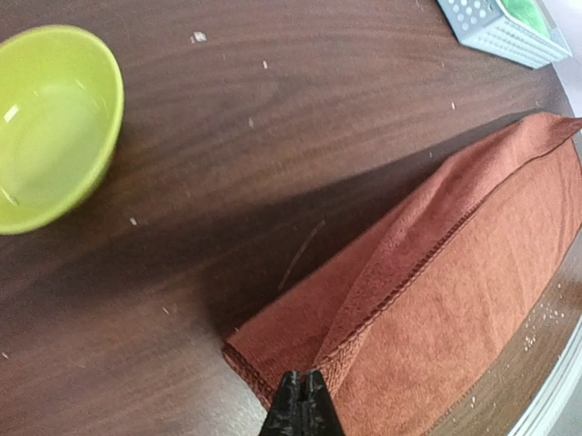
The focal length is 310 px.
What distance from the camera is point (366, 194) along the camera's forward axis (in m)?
0.22

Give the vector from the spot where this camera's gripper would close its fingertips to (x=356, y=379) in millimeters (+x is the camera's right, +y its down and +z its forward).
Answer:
(39, 55, 103)

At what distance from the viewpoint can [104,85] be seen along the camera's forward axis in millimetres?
129

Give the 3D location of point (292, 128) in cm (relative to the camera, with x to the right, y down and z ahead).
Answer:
(-0.4, -6.9, 20.6)

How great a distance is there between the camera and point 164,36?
179 mm

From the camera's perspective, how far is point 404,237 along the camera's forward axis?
0.657 feet

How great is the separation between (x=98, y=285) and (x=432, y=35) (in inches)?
15.68

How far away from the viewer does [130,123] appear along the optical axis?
0.549ft

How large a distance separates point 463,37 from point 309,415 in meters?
0.41

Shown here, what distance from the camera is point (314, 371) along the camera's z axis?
8.9 centimetres

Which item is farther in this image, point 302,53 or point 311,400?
point 302,53

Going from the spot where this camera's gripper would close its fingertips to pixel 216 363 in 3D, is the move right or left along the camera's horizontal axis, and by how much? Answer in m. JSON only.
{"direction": "left", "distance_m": 0.051}

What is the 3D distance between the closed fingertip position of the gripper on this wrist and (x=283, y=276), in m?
0.10

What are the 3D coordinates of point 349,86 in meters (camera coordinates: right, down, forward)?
(0.041, -0.115, 0.229)

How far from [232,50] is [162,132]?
83mm

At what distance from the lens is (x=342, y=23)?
0.24 metres

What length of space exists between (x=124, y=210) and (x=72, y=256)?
44mm

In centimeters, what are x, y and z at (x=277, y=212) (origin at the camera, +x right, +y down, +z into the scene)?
(-1.3, -1.0, 19.6)

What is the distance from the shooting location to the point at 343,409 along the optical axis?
0.19m

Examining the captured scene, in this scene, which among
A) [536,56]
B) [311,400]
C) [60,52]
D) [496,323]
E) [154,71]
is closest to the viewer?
[311,400]

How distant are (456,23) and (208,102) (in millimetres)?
328

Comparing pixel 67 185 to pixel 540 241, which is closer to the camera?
pixel 67 185

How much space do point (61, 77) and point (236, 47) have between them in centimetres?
12.6

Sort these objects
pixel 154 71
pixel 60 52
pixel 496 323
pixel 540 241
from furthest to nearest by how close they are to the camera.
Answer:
pixel 540 241
pixel 496 323
pixel 154 71
pixel 60 52

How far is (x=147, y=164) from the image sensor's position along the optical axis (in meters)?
0.17

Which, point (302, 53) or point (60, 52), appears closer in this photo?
point (60, 52)

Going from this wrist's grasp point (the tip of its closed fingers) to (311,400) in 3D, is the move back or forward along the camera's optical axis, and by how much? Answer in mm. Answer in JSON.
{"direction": "back", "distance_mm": 18}
